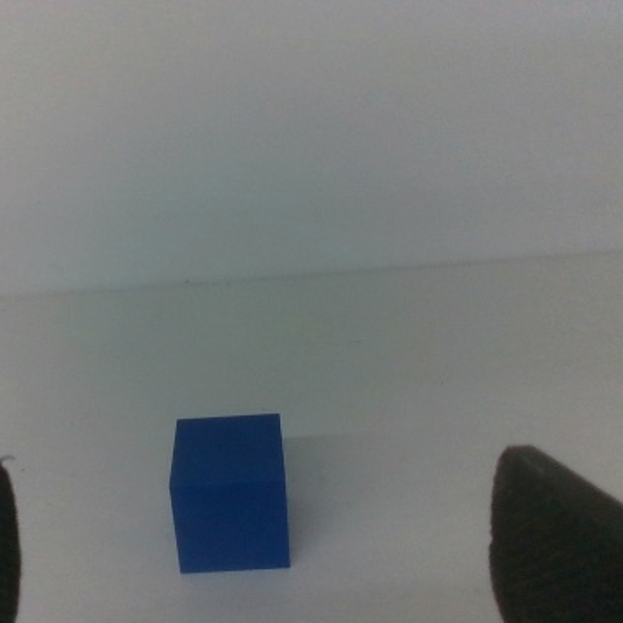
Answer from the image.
What's the lateral misalignment of the blue cube relative to the jaws? Answer in m.
Answer: left: 0.005 metres
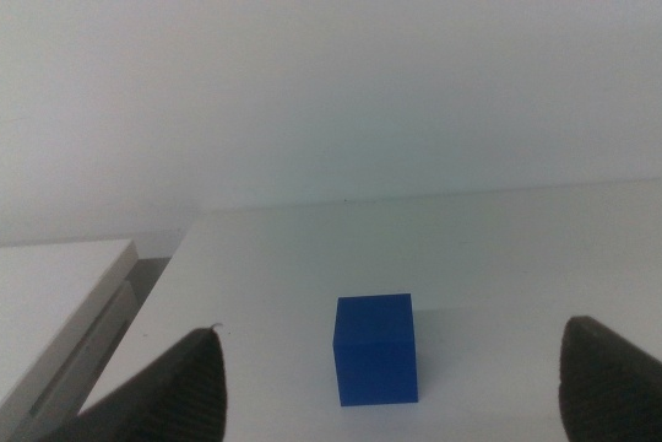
What's the lateral misalignment of the blue cube relative to the jaws? Answer in m.
Answer: left: 0.002 metres
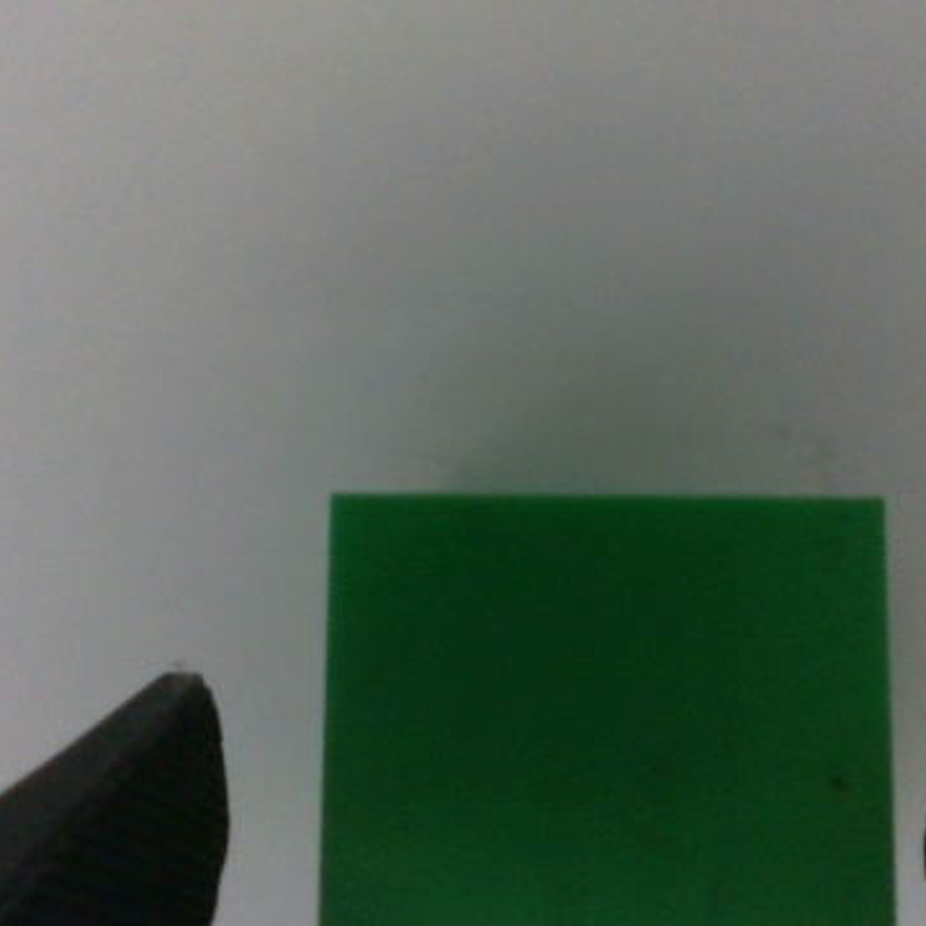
What's the lateral misalignment of the green cube relative to the jaws? Answer in m.
Answer: right: 0.002 metres
